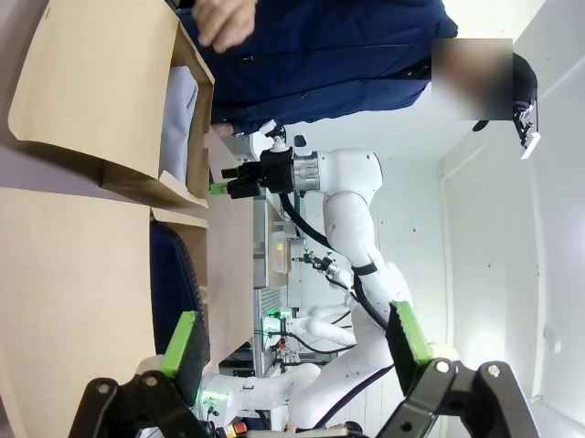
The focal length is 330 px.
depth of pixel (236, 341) 94.2 centimeters
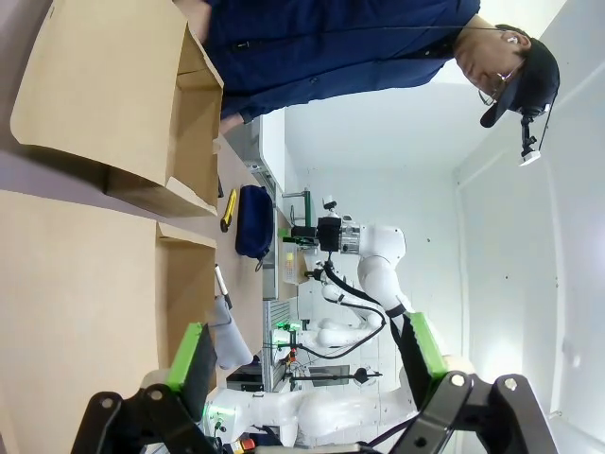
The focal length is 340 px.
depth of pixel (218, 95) 55.1 centimeters
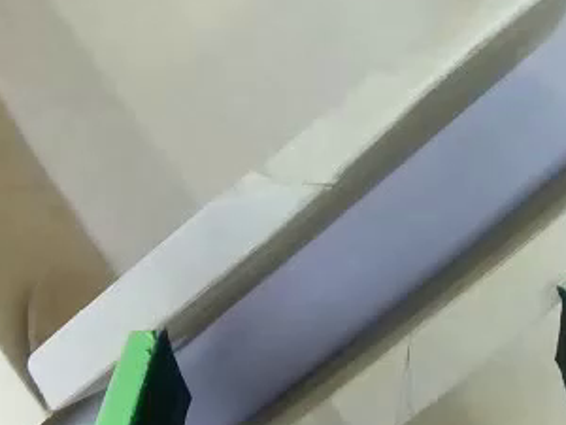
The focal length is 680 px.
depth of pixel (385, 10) 23.6 centimeters
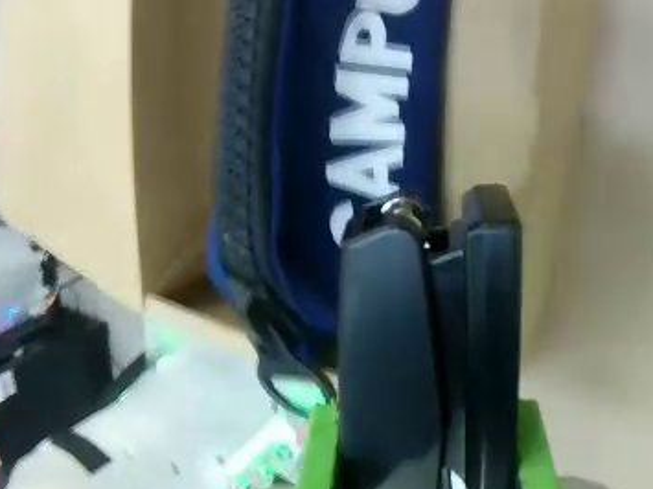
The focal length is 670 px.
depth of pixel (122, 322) 200.2 centimeters
